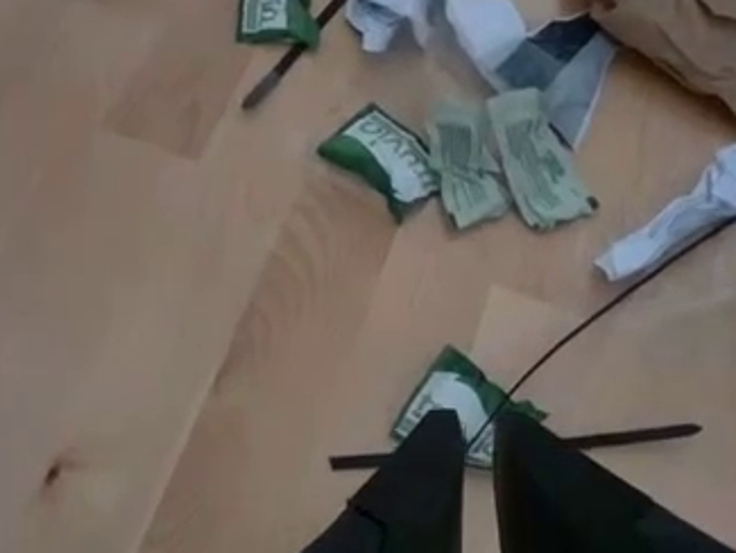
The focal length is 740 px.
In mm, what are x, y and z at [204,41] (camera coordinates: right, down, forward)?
(-70, -101, 327)

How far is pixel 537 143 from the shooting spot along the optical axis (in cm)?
30.7

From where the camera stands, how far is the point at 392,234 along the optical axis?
29.5 centimetres

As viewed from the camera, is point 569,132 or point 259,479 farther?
point 569,132

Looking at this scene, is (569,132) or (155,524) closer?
(155,524)

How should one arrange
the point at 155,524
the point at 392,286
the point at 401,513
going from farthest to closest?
the point at 392,286 → the point at 155,524 → the point at 401,513

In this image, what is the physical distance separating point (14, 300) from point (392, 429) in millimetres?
147

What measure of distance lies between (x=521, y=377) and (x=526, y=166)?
0.293 feet

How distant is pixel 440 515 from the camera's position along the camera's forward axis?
71mm

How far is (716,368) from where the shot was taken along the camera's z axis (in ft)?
0.915

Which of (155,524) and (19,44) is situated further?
(19,44)

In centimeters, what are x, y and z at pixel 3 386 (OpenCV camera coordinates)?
(-12.8, 3.9, 26.4)

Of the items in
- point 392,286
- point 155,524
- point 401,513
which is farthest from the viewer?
point 392,286

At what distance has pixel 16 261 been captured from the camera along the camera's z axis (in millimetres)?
283

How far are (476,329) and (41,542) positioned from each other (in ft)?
0.552

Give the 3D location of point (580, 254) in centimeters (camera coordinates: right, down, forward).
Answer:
(8.7, -0.9, 29.5)

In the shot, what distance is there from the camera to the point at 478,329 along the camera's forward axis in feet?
0.920

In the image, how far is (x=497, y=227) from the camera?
29.8 cm

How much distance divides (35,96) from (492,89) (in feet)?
0.626

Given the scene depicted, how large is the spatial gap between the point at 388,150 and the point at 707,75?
0.491ft

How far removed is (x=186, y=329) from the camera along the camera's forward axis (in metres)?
0.275

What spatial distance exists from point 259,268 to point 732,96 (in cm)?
22.1

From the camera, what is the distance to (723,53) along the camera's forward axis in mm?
325
